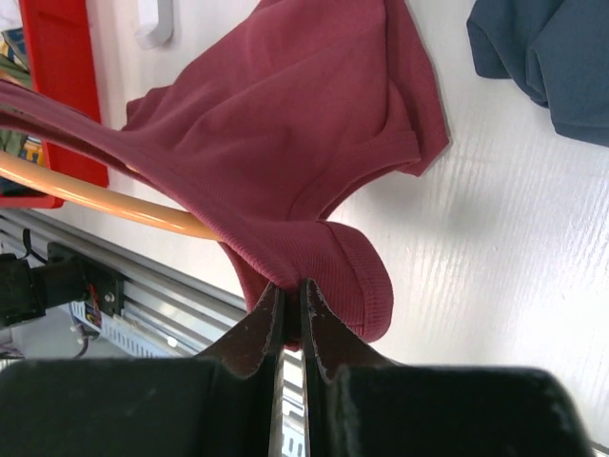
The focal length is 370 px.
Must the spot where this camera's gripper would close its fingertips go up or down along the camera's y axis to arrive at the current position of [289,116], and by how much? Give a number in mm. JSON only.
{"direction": "up", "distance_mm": 93}

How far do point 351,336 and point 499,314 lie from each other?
0.221 metres

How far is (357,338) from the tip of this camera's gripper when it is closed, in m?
0.065

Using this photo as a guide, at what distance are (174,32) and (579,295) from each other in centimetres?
42.5

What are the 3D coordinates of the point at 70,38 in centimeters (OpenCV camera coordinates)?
(-27.9, -23.1, 44.0)

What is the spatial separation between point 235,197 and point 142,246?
337 mm

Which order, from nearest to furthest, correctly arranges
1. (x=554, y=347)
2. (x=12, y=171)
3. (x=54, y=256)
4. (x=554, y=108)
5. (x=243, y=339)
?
1. (x=243, y=339)
2. (x=12, y=171)
3. (x=554, y=108)
4. (x=554, y=347)
5. (x=54, y=256)

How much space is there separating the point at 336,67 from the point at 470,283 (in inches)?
7.06

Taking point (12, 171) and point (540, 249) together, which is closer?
point (12, 171)

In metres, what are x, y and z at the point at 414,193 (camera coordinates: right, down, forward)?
(0.083, -0.029, 0.281)

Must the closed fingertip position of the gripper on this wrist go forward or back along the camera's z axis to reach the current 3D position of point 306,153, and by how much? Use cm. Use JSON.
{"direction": "forward", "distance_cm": 8.8}

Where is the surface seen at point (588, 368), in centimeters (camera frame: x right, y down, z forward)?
(18.5, 8.9, 24.0)

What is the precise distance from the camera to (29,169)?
16.8 centimetres

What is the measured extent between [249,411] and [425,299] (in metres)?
0.264

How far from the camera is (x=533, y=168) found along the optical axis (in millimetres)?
236

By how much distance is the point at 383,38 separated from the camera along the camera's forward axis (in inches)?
9.89

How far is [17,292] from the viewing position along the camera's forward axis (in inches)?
18.10

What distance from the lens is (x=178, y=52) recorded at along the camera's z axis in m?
0.387

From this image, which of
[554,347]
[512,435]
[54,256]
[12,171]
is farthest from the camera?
[54,256]

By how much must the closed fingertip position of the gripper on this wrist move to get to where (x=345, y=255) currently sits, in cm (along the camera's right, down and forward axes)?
(2.3, -0.9, 2.2)

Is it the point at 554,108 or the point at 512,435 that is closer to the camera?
the point at 512,435

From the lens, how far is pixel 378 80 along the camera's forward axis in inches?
9.83

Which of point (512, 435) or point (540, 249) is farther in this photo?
point (540, 249)

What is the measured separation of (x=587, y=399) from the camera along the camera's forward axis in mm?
243

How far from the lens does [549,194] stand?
0.234 meters

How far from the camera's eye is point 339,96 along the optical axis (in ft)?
0.805

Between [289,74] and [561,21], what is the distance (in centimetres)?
14.9
